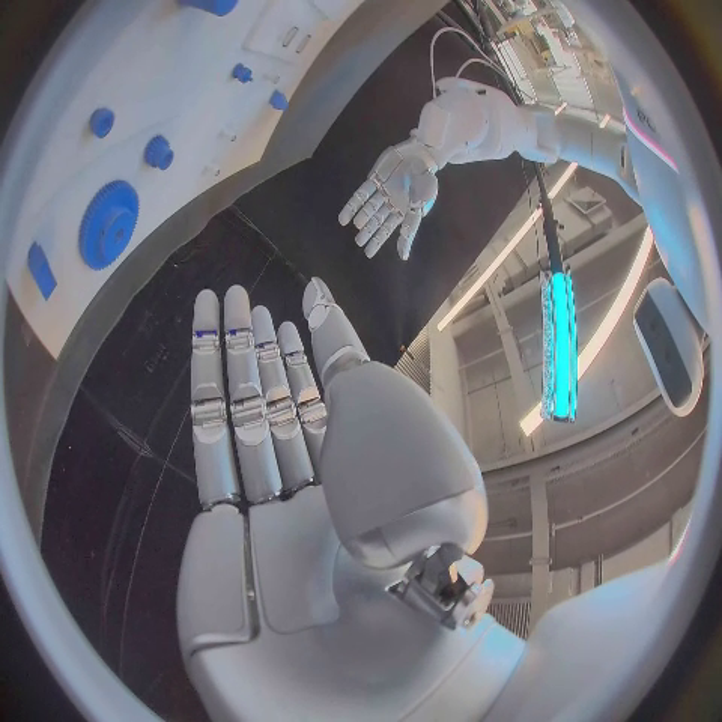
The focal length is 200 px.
1. What's the z-distance of the spot at (x=486, y=390) from the camera, in m?
2.58
2. Quick one: depth of the spot at (x=524, y=310), in m?
2.30
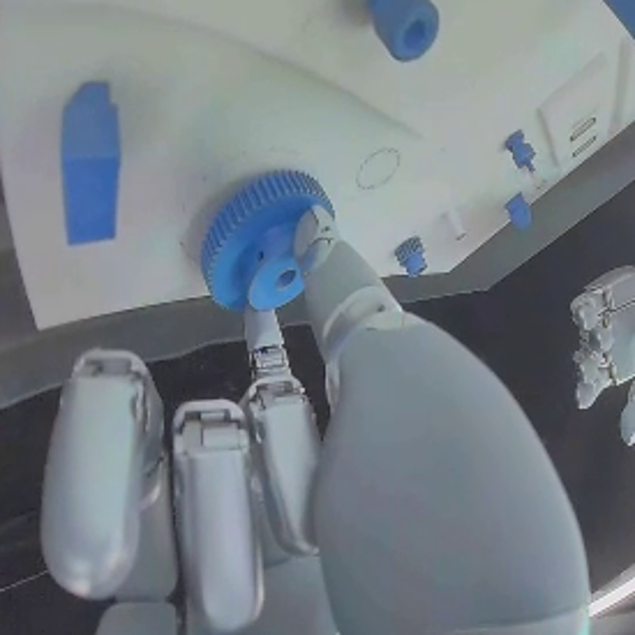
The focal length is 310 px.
3. What's the z-distance of the spot at (x=100, y=322) from the camera, in m?
0.14
4. Quick one: depth of the spot at (x=331, y=107), in m?
0.10
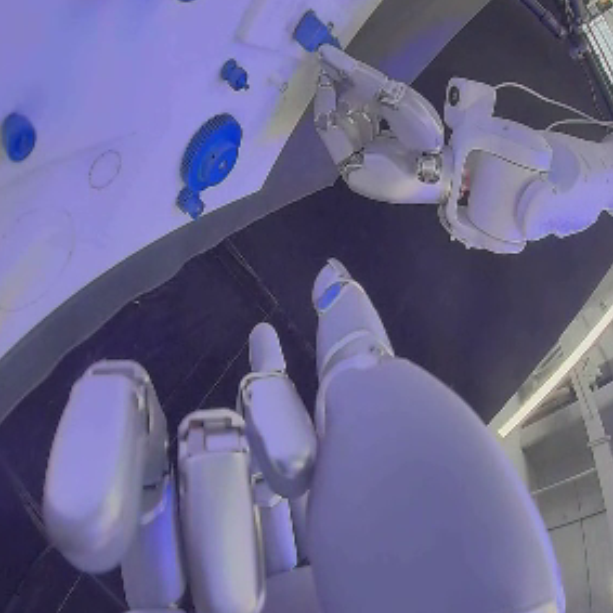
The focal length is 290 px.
5. What's the z-distance of the spot at (x=555, y=254) from the camera, in m?
0.95
6. Quick one: depth of the spot at (x=215, y=384), in m?
0.80
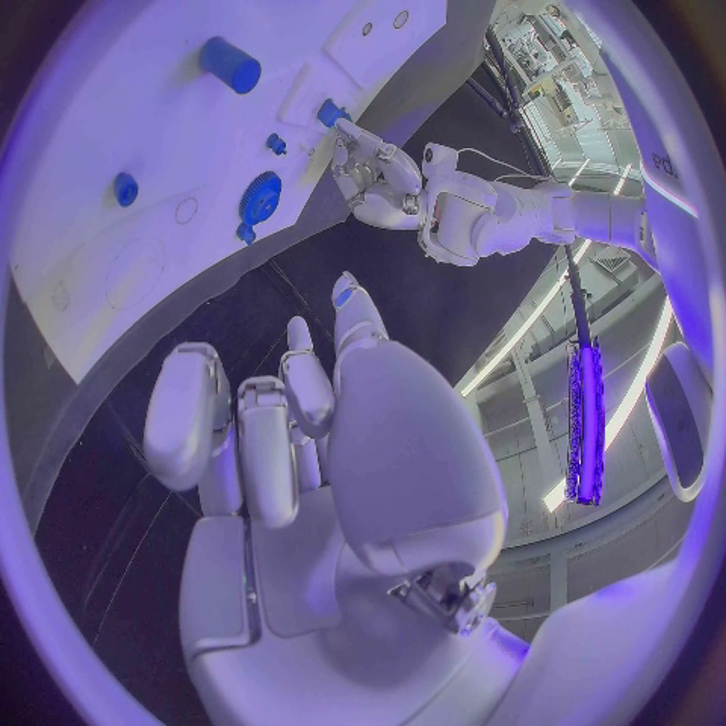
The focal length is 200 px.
7. What's the z-distance of the spot at (x=214, y=265) from the camera, in m?
0.22
8. Quick one: depth of the blue round knob located at (x=257, y=198), in m?
0.18
